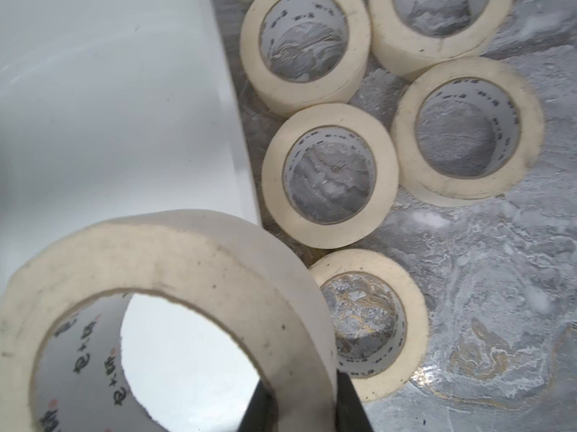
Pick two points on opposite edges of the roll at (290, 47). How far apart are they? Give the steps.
Actual size ≈ 11.7 cm
Edges: (240, 47), (369, 47)
Size in the image = 369 - 240 = 129 px
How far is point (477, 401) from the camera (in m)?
0.25
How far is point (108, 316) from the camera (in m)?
0.11
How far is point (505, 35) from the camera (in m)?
0.27
